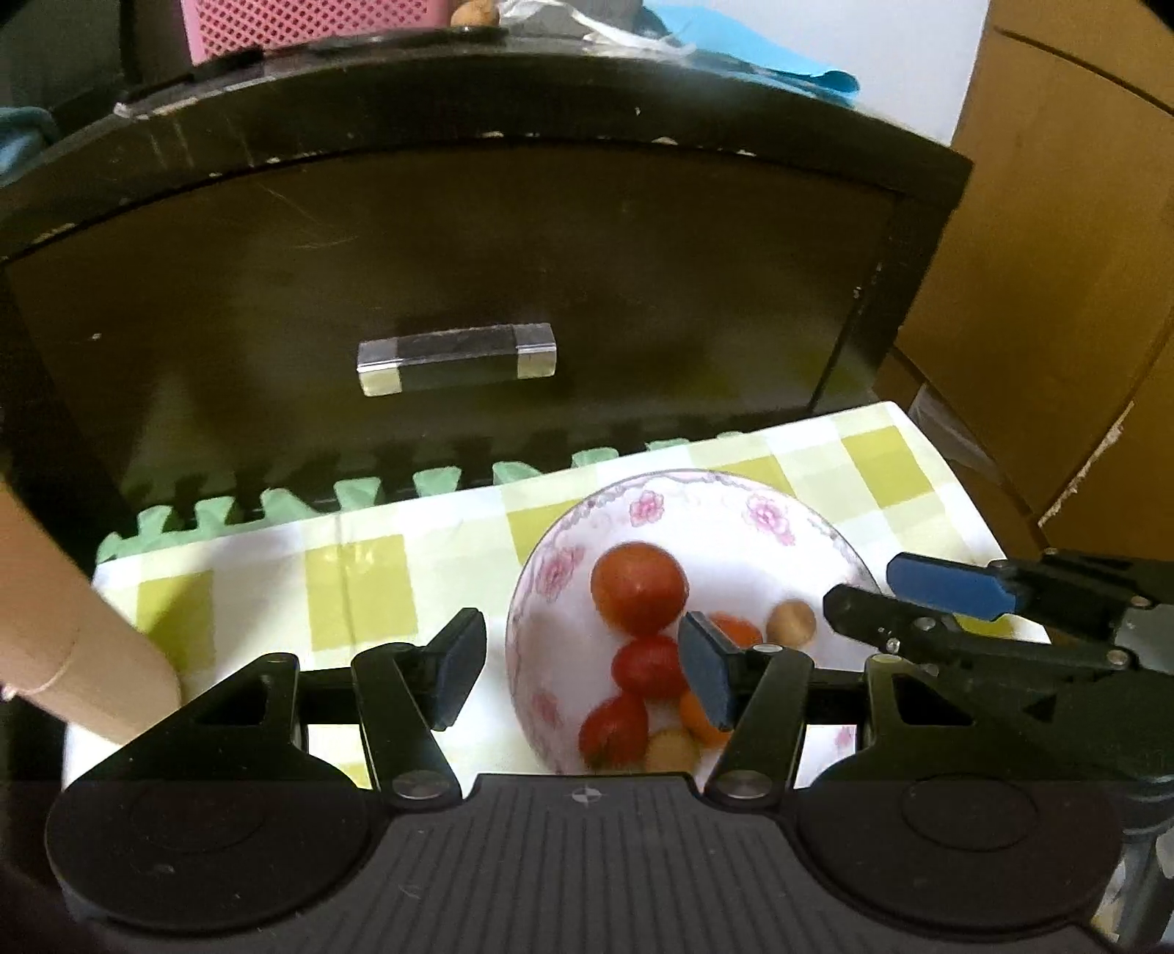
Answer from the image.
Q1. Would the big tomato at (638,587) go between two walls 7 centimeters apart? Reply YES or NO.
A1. YES

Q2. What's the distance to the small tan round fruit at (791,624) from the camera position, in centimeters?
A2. 24.0 centimeters

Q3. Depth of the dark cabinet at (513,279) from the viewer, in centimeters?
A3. 22.8 centimeters

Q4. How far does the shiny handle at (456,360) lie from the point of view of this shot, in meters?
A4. 0.233 meters

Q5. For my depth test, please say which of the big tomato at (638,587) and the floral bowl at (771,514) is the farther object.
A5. the floral bowl

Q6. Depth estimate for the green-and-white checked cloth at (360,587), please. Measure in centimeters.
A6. 25.7 centimeters

